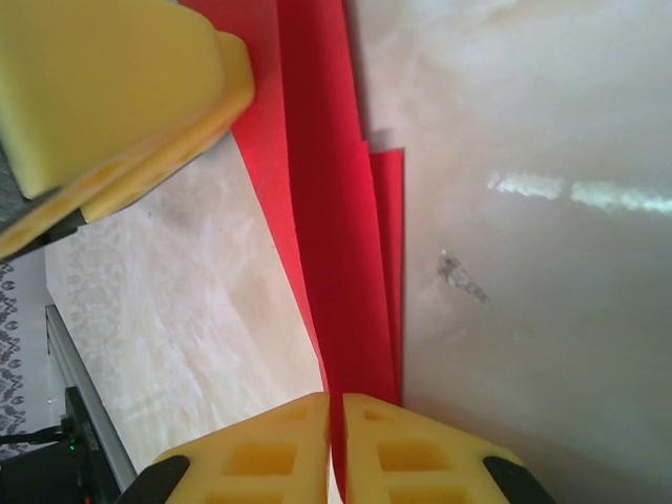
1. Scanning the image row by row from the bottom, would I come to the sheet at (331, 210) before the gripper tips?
No.
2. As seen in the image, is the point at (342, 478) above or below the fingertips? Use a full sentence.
The point at (342, 478) appears below the fingertips in the image.
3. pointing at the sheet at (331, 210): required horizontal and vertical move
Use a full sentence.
To face the sheet at (331, 210) head-on, the hand should translate 0.002 m left and 0.042 m up.
